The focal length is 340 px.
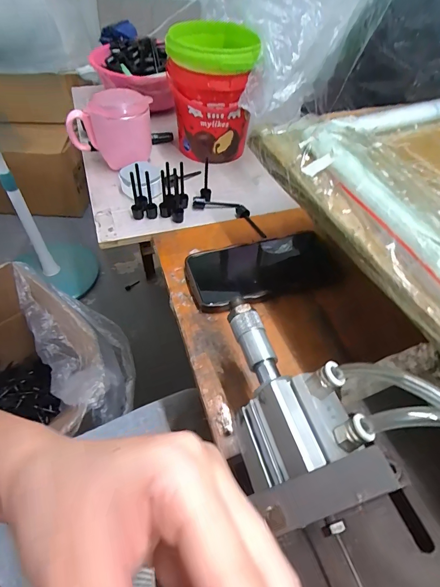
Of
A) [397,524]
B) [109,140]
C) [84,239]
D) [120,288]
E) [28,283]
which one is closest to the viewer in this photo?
[397,524]

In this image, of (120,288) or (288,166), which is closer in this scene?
(288,166)

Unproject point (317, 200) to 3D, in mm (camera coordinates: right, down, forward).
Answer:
(75, -72, 262)

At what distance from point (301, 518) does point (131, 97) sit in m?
0.486

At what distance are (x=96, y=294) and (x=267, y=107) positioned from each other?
3.336 ft

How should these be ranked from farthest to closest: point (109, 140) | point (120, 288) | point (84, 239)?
point (84, 239) → point (120, 288) → point (109, 140)

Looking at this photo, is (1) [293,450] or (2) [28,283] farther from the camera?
(2) [28,283]

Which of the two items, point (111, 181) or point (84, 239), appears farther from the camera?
point (84, 239)

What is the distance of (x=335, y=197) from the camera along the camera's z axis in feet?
0.849

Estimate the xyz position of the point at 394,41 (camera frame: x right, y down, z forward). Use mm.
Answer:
(178, -256, 348)

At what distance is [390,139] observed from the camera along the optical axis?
0.315 meters

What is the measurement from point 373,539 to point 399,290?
148mm

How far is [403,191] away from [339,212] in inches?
1.96

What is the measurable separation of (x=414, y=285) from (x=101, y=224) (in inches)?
14.13

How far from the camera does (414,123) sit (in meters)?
0.329

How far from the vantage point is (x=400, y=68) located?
363 millimetres

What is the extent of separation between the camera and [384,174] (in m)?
0.265

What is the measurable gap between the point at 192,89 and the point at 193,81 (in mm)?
11

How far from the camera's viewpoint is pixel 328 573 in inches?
7.79

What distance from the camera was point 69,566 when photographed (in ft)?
0.334

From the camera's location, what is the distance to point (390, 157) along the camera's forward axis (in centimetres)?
28.8

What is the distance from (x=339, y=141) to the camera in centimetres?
28.6

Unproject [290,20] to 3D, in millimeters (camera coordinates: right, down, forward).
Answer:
(88, -342, 429)
